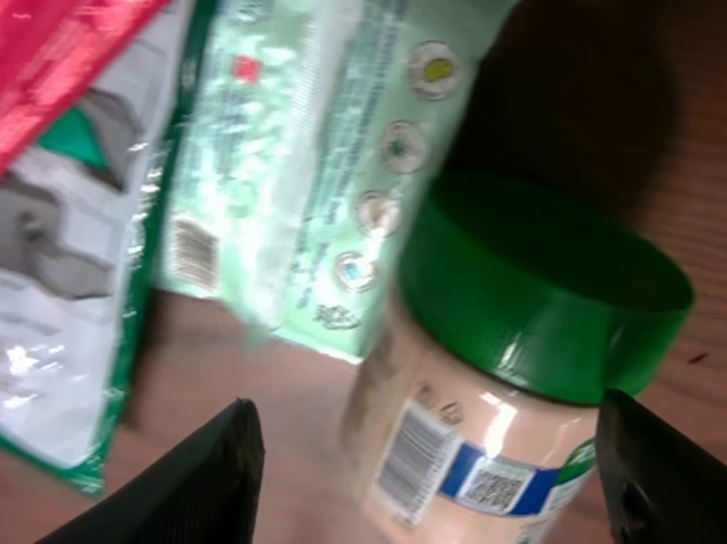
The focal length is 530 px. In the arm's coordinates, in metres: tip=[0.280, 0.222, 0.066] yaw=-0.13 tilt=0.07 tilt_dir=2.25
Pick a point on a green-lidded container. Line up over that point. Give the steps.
Green-lidded container: pixel (548, 297)
Where the gripper would land: (422, 384)
Error right in the image ≈ 0.023 m
Error up in the image ≈ 0.023 m
Image right, in the arm's axes = (cos(yaw), sin(yaw)) = (cos(-0.13), sin(-0.13)) = (0.992, -0.130)
Image up, in the arm's axes = (-sin(yaw), cos(yaw)) = (0.130, 0.992)
Move = error right × image right + error up × image up = 0.023 × (0.992, -0.130) + 0.023 × (0.130, 0.992) = (0.026, 0.020) m
New position = tip + move = (0.280, 0.222) + (0.026, 0.020) = (0.306, 0.242) m
Length of the move = √(0.026² + 0.020²) = 0.033 m
Lined up before moving (within 0.02 m)? 0.033 ≥ 0.02, so no
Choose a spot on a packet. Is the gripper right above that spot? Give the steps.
Packet: pixel (26, 285)
Where the gripper would land: (422, 384)
Error right in the image ≈ -0.120 m
Error up in the image ≈ -0.001 m
Image right, in the arm's axes = (cos(yaw), sin(yaw)) = (cos(-0.13), sin(-0.13)) = (0.992, -0.130)
Image up, in the arm's axes = (-sin(yaw), cos(yaw)) = (0.130, 0.992)
Move = error right × image right + error up × image up = -0.120 × (0.992, -0.130) + (-0.001) × (0.130, 0.992) = (-0.119, 0.015) m
New position = tip + move = (0.280, 0.222) + (-0.119, 0.015) = (0.161, 0.237) m
Length of the move = √((-0.119)² + 0.015²) = 0.120 m
Lined up (within 0.02 m)? 0.120 ≥ 0.02, so no
